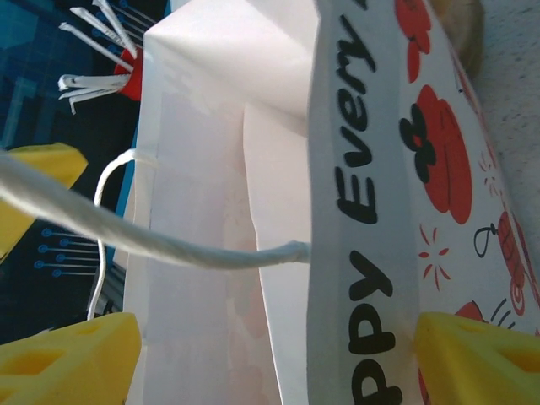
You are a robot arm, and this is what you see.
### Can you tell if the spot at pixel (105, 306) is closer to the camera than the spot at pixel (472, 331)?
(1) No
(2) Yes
(1) No

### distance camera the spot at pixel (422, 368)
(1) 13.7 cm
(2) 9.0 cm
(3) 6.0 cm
(2) 9.0 cm

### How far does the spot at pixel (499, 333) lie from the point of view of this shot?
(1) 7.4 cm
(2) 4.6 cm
(1) 7.4 cm

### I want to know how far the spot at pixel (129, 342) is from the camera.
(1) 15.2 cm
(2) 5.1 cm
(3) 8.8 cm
(3) 8.8 cm

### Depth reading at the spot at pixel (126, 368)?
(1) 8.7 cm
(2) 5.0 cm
(1) 8.7 cm

